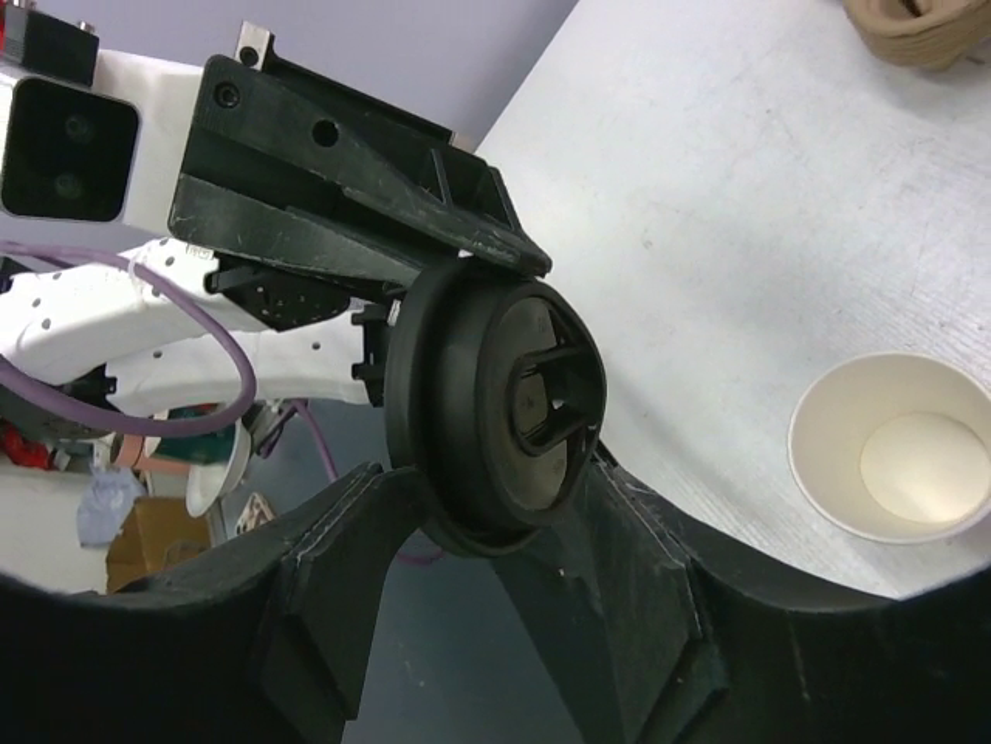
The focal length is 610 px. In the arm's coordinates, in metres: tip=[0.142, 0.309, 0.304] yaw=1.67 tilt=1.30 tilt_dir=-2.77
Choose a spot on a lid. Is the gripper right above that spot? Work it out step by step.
Lid: at (496, 409)
Spot straight below the gripper: (482, 447)
Error right in the picture ≈ -0.003 m
Error up in the picture ≈ 0.011 m
Picture right, in the arm's axes = (cos(yaw), sin(yaw)) = (cos(1.67), sin(1.67)) = (-0.099, 0.995)
Picture up, in the arm's axes = (-sin(yaw), cos(yaw)) = (-0.995, -0.099)
Move = error right × picture right + error up × picture up = -0.003 × (-0.099, 0.995) + 0.011 × (-0.995, -0.099) = (-0.011, -0.004) m
New position = tip + move = (0.142, 0.309) + (-0.011, -0.004) = (0.131, 0.305) m
Length of the move = √((-0.011)² + (-0.004)²) = 0.012 m
Lined up (within 0.02 m)? 0.012 < 0.02, so yes
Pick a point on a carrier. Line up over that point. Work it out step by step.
Carrier: at (929, 28)
Spot straight below the gripper: (482, 447)
Error right in the picture ≈ 0.102 m
Error up in the picture ≈ 0.251 m
Picture right, in the arm's axes = (cos(yaw), sin(yaw)) = (cos(1.67), sin(1.67)) = (-0.099, 0.995)
Picture up, in the arm's axes = (-sin(yaw), cos(yaw)) = (-0.995, -0.099)
Move = error right × picture right + error up × picture up = 0.102 × (-0.099, 0.995) + 0.251 × (-0.995, -0.099) = (-0.260, 0.077) m
New position = tip + move = (0.142, 0.309) + (-0.260, 0.077) = (-0.118, 0.386) m
Length of the move = √((-0.260)² + 0.077²) = 0.271 m
Lined up already (within 0.02 m)? 0.271 ≥ 0.02, so no
